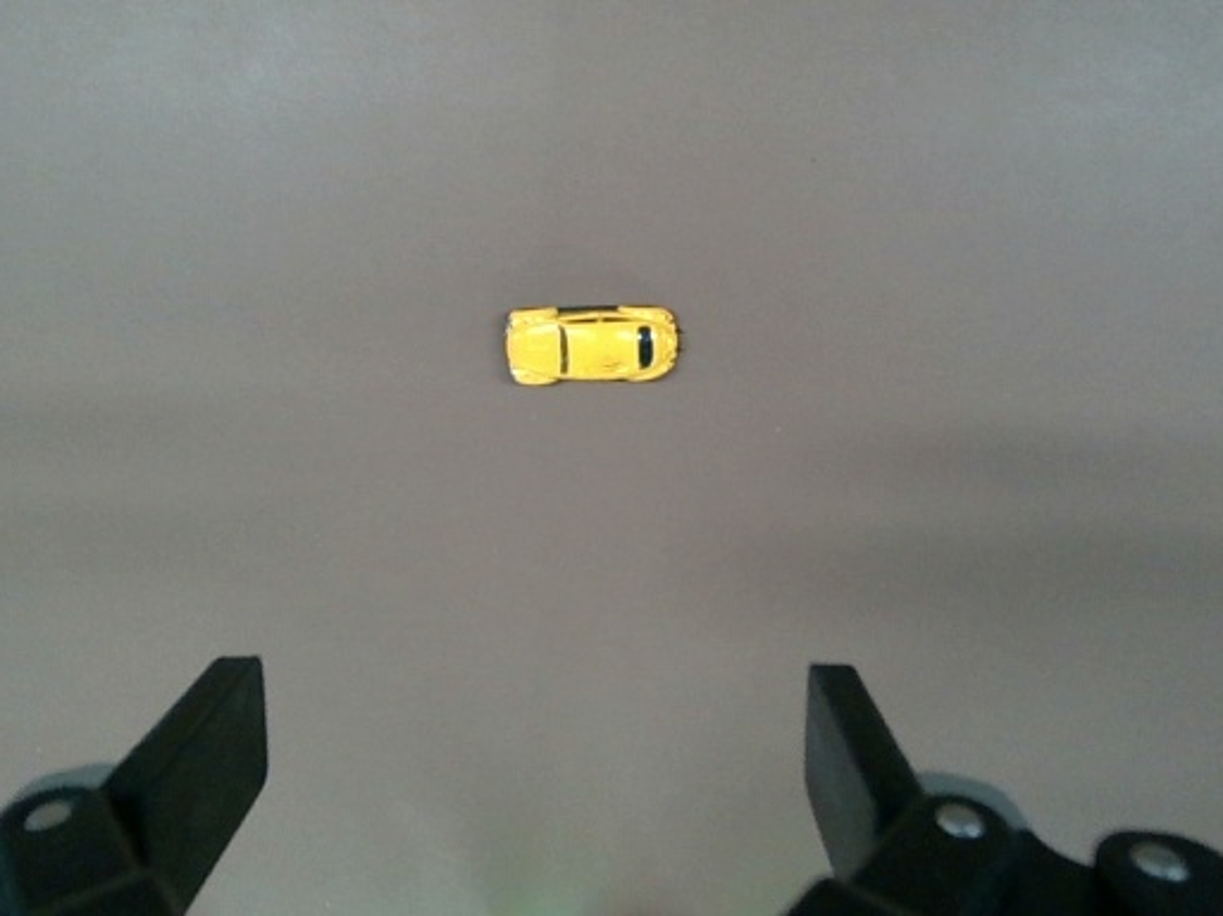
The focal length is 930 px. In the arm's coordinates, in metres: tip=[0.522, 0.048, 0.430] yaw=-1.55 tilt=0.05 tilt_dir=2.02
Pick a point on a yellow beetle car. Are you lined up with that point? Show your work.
Yellow beetle car: at (611, 342)
Spot straight below the gripper: (611, 355)
Gap right in the picture ≈ 0.000 m
Gap up in the picture ≈ 0.008 m
Picture right, in the arm's axes = (cos(yaw), sin(yaw)) = (cos(-1.55), sin(-1.55)) = (0.021, -1.000)
Picture up, in the arm's axes = (-sin(yaw), cos(yaw)) = (1.000, 0.021)
Move = gap right * picture right + gap up * picture up = 0.000 * (0.021, -1.000) + 0.008 * (1.000, 0.021) = (0.008, 0.000) m
Target = tip + move = (0.522, 0.048) + (0.008, 0.000) = (0.530, 0.048) m
Distance to move = sqrt(0.008^2 + 0.000^2) = 0.008 m
Lined up (within 0.02 m)? 0.008 < 0.02, so yes
